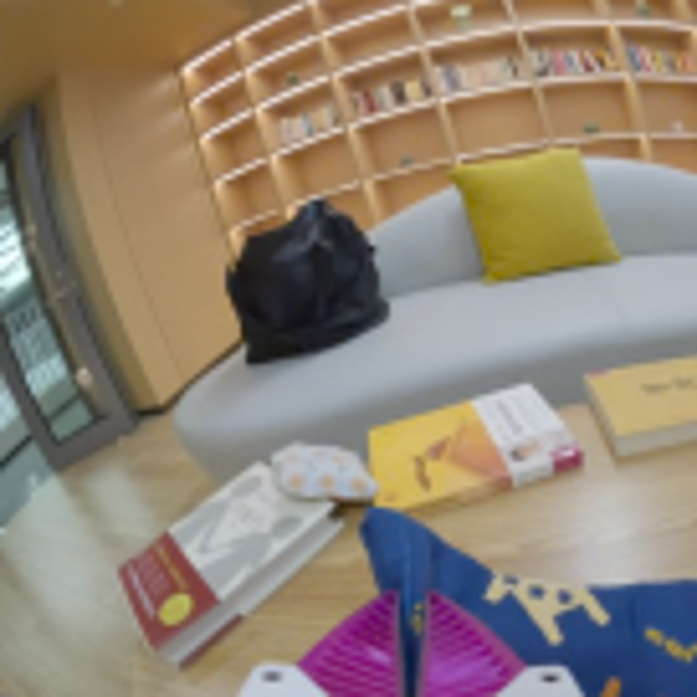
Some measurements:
**Question:** How far does the camera sit from point column 238, row 79?
**Answer:** 2.517 m

**Question:** Which sits closer to the camera, point column 130, row 535 or point column 458, row 412, in this frame?
**Answer:** point column 458, row 412

**Question:** Which of these two is further from the camera: point column 304, row 550, point column 504, row 422?
**Answer:** point column 504, row 422

**Question:** How long would a straight line from point column 330, row 468 to point column 304, row 550 be?
**Answer:** 0.082 m

**Question:** Tell me the distance between point column 130, row 535 and point column 458, row 412.
**Answer:** 1.330 m

